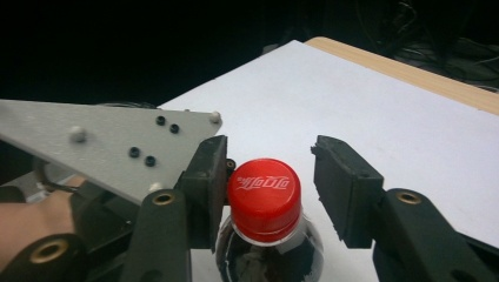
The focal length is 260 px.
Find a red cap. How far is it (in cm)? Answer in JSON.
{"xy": [264, 181], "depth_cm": 9.3}
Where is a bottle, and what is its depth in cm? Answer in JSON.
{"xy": [283, 232], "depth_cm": 9.0}
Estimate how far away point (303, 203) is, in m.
0.314
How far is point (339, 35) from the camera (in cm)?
142.7
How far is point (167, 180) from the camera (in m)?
0.085
